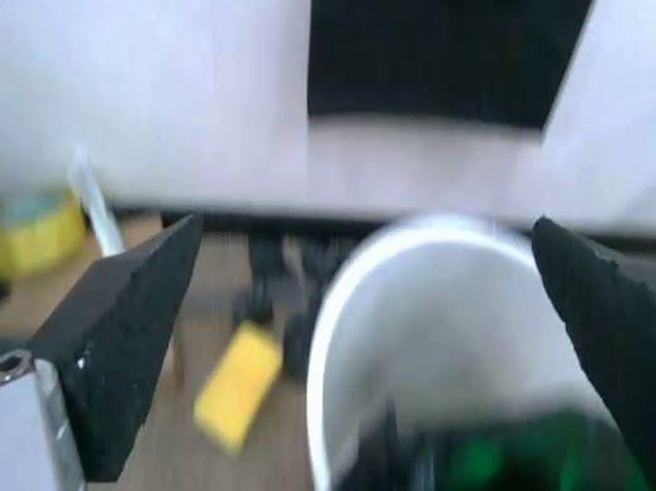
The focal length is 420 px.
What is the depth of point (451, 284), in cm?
40.6
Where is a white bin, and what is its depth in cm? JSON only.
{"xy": [440, 324], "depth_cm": 43.1}
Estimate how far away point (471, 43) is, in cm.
48.0
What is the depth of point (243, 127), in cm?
56.8
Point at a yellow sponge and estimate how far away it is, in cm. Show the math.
Pixel: (226, 406)
Endpoints: (213, 373), (263, 398)
Span in the image = √((263 − 213)² + (398 − 373)²) = 56 px
Physical span ≈ 6.8 cm
Depth = focal length × physical span ÷ span in the image = 420 × 6.8 ÷ 56 = 51.0 cm
